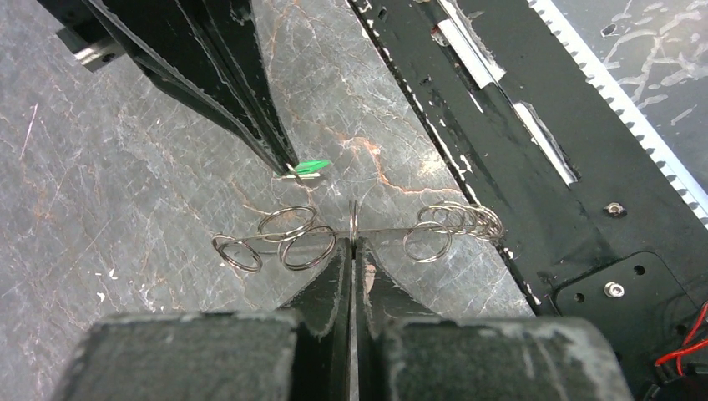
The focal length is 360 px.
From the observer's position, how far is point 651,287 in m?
0.23

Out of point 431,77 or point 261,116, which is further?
point 431,77

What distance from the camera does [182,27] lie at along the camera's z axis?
119 mm

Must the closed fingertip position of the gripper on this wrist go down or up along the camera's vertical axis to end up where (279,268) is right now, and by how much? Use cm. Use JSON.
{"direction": "down", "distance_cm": 3.8}

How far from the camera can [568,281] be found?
245 millimetres

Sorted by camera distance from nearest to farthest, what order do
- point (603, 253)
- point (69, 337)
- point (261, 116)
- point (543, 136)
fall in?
point (261, 116) < point (603, 253) < point (543, 136) < point (69, 337)

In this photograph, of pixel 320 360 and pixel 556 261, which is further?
pixel 556 261

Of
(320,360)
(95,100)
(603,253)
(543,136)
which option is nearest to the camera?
(320,360)

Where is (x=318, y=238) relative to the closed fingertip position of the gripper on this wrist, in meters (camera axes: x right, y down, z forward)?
(-0.032, 0.012, 0.152)

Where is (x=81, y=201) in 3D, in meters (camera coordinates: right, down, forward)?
(-0.296, 0.000, 0.380)

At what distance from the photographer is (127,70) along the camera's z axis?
0.39 meters

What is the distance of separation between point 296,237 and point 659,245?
0.844ft

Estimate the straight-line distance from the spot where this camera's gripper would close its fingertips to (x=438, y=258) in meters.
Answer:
0.14

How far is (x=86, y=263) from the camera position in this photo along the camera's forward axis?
365mm

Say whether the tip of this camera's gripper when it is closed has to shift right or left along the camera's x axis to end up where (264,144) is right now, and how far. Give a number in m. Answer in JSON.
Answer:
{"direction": "left", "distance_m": 0.041}

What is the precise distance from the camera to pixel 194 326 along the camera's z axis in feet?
0.11

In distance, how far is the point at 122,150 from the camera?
0.38 metres

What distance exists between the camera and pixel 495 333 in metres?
0.03

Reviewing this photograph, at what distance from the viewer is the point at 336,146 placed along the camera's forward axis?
0.31 metres

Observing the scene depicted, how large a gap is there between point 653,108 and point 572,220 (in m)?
0.10

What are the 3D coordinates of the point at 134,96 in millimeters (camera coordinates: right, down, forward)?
(-240, -112, 382)

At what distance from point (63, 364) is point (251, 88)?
0.39 m

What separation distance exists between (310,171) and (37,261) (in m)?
0.33

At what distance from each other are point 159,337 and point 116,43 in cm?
17.1

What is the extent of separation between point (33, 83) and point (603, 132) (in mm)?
598

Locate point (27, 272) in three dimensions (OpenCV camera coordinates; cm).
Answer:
(-35.9, 7.6, 38.5)

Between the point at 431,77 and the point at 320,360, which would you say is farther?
the point at 431,77
